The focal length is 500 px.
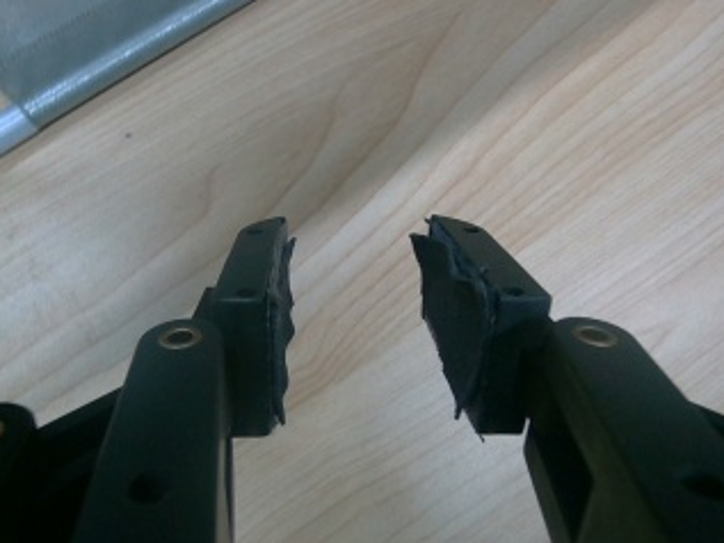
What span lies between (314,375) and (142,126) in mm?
106

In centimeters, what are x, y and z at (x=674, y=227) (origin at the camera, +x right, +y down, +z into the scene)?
(11.0, -1.6, 18.2)

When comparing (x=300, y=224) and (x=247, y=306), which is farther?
(x=300, y=224)

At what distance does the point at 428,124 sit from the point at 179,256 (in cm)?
10.0

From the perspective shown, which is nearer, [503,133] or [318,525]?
[318,525]

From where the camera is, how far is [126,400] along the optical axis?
62 mm

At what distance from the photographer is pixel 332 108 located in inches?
7.02

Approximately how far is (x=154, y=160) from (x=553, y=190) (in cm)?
14.1

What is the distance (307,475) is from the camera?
15.7 centimetres

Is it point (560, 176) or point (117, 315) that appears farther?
point (560, 176)

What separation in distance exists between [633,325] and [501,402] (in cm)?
11.0

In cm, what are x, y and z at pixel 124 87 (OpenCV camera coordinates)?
(-8.6, -6.7, 17.3)

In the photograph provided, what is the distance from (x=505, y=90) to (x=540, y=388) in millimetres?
136

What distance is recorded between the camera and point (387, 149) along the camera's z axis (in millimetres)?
178

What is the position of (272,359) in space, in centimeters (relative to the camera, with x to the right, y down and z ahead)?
(-1.5, 1.5, 8.4)

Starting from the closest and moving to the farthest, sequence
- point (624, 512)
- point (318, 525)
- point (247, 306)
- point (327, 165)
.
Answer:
point (624, 512)
point (247, 306)
point (318, 525)
point (327, 165)

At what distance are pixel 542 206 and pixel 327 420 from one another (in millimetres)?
105

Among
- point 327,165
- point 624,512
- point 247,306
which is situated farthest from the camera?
point 327,165

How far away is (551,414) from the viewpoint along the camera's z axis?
0.254 feet

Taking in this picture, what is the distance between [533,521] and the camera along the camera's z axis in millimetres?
160

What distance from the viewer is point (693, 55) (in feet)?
0.64

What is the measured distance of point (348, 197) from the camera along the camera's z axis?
0.568 feet

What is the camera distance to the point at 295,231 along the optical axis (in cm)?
17.0
